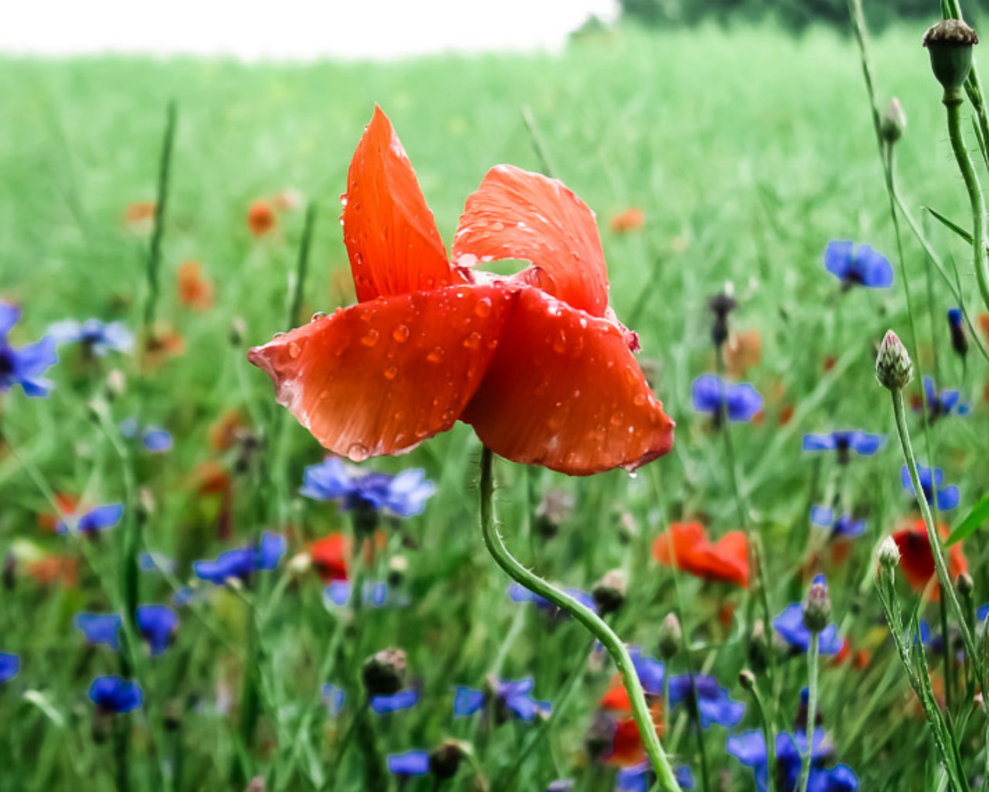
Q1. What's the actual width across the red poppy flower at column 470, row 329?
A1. approx. 0.057 m

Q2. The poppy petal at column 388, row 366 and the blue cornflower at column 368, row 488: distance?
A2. approx. 0.209 m

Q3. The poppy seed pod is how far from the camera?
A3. approx. 0.312 m

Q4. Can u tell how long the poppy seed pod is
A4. approx. 0.015 m

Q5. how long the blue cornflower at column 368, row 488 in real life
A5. approx. 0.036 m

